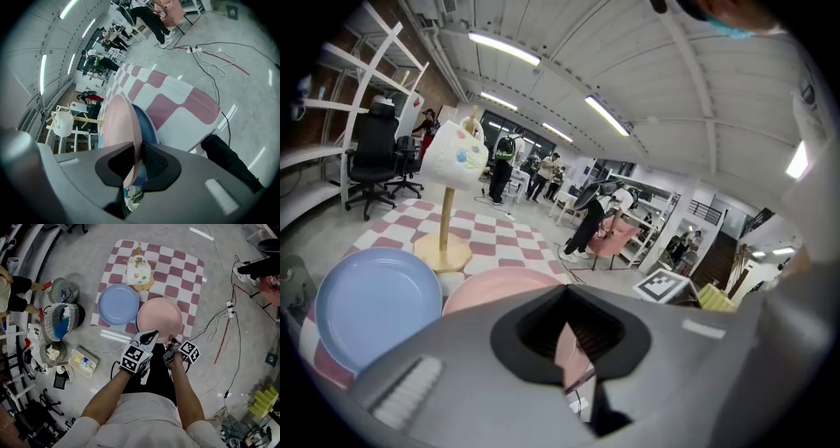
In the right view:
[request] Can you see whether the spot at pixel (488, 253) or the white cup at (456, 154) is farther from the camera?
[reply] The spot at pixel (488, 253)
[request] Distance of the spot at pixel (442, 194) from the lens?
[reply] Approximately 176.7 cm
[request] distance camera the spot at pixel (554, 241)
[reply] Approximately 219.5 cm
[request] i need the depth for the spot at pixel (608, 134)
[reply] Approximately 327.7 cm
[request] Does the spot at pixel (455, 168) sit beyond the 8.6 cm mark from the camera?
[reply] Yes
